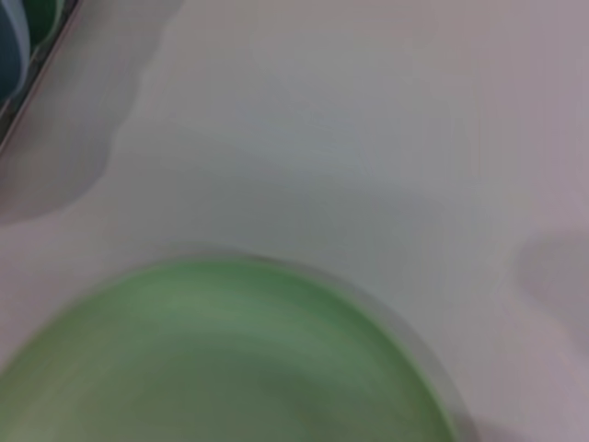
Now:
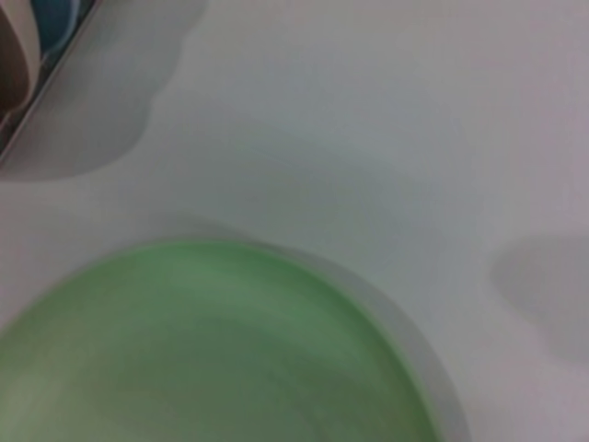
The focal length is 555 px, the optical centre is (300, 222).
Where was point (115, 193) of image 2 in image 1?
[82, 227]
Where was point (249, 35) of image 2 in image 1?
[203, 59]
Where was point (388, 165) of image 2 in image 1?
[348, 174]
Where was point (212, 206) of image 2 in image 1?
[178, 231]
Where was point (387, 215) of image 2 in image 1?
[351, 224]
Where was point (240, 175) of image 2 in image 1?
[204, 197]
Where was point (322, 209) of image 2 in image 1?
[287, 223]
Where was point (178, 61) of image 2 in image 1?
[135, 91]
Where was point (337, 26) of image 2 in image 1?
[288, 42]
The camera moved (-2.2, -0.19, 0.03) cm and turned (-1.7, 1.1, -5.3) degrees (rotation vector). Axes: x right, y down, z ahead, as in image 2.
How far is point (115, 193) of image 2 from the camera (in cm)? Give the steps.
Same point in image 1: (82, 227)
Lens distortion: small
With the camera's turn undone = (82, 227) rotated by (1.7, -1.1, 5.3) degrees = (71, 190)
Shift in x = 71 - 115 = -44 px
Pixels from centre = 71 - 300 = -229 px
Depth = (focal length × move right - pixels from centre × move ahead) / shift = (555 × (-2.2) - (-229) × 0.03) / (-44) = (-1221 - (-6.87)) / (-44) = -1214.13 / (-44) = 27.6 cm
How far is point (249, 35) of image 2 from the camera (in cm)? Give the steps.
Same point in image 1: (203, 59)
Lens distortion: small
With the camera's turn undone = (203, 59) rotated by (1.7, -1.1, 5.3) degrees = (207, 31)
Shift in x = 207 - 249 = -42 px
Pixels from centre = 207 - 300 = -93 px
Depth = (focal length × move right - pixels from centre × move ahead) / shift = (555 × (-2.2) - (-93) × 0.03) / (-42) = (-1221 - (-2.79)) / (-42) = -1218.21 / (-42) = 29.0 cm
